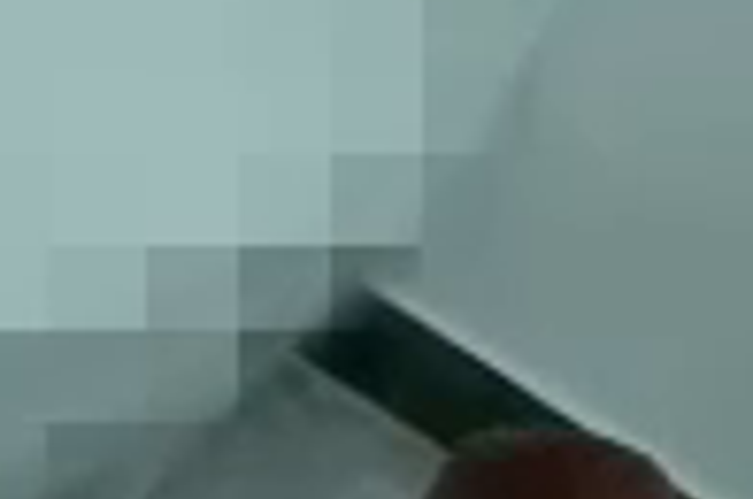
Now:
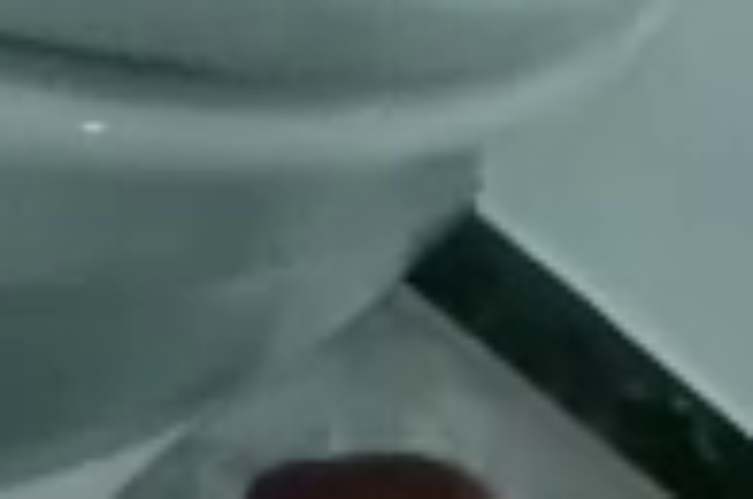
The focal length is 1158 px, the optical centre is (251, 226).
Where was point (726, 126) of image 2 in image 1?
[610, 190]
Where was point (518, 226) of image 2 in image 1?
[421, 304]
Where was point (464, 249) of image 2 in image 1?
[372, 330]
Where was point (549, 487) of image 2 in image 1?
out of view
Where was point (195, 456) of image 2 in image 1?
out of view
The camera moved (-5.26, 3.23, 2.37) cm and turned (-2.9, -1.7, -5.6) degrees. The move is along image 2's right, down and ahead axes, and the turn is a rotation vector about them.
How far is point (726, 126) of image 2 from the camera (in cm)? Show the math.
Match in image 1: (610, 190)
Lens distortion: too large to triangulate
Depth by eye ≈ 84.1 cm
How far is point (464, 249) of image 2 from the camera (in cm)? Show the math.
Match in image 1: (372, 330)
Lens distortion: small
Corrected for the turn = (372, 330) rotated by (2.9, 1.7, 5.6) degrees = (398, 284)
Parallax in x = 398 − 464 = -66 px
Pixels from centre = 398 − 251 = 147 px
Depth = (focal length × move right − pixels from centre × move ahead) ÷ parallax = (1158 × (-5.26) − 147 × 2.37) ÷ (-66) = (-6091.08 − 348.39) ÷ (-66) = -6439.47 ÷ (-66) = 97.6 cm
